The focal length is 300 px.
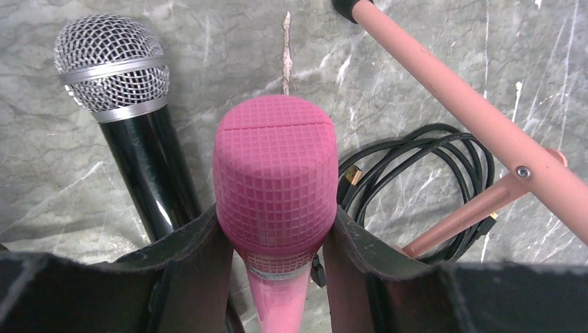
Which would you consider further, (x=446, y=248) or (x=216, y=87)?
(x=446, y=248)

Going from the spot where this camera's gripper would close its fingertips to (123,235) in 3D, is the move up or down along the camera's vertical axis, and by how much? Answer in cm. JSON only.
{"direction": "down", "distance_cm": 2.8}

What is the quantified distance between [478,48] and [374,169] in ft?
0.444

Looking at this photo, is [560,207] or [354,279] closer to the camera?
[354,279]

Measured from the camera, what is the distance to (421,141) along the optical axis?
23.5 centimetres

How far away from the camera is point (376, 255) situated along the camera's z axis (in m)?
0.078

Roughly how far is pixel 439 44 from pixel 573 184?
170mm

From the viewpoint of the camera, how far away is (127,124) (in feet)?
0.488

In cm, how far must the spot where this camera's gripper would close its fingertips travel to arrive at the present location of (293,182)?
6.8

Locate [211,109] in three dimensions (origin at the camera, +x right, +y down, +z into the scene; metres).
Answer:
(-0.054, -0.039, 0.197)

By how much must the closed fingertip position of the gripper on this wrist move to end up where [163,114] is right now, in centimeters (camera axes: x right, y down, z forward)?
(-6.2, -4.6, 0.9)

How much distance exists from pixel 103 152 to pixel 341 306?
0.565ft

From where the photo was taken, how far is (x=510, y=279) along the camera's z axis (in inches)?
1.28

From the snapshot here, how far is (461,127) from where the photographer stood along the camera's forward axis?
0.263 metres

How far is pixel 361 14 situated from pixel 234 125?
0.129m

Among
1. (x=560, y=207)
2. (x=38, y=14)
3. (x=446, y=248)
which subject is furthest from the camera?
(x=446, y=248)

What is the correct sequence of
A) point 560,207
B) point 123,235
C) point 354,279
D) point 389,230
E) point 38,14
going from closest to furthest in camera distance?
1. point 354,279
2. point 560,207
3. point 38,14
4. point 123,235
5. point 389,230

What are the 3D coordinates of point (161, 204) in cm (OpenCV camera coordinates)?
(-7.5, 2.0, 17.0)

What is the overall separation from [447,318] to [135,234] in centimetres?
21.4

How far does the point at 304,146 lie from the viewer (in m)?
0.087

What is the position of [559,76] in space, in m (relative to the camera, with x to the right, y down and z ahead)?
(0.252, -0.087, 0.281)

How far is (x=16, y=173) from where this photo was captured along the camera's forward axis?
0.175 metres

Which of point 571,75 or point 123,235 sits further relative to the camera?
point 571,75

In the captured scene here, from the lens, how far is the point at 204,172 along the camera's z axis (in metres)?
0.207

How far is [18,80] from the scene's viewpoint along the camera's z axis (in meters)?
0.163

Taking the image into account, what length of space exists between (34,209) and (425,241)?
25.3 cm

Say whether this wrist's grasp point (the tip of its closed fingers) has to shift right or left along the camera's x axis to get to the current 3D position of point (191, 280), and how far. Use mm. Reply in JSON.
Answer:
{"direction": "left", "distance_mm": 20}
